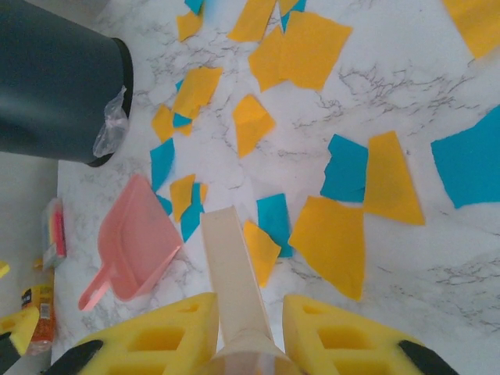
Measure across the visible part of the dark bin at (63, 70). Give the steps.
True span ≈ 20.8 cm
Opposite edges: (66, 19), (66, 159)
Apparent span = 159 - 19 = 140 px
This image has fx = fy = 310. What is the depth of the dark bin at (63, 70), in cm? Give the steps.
Depth = focal length * true span / apparent span = 310 * 20.8 / 140 = 46.1 cm
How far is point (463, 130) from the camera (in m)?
0.19
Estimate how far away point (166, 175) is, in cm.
40.4
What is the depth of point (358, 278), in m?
0.23
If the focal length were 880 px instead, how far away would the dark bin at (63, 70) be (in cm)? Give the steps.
Depth = focal length * true span / apparent span = 880 * 20.8 / 140 = 130.7 cm
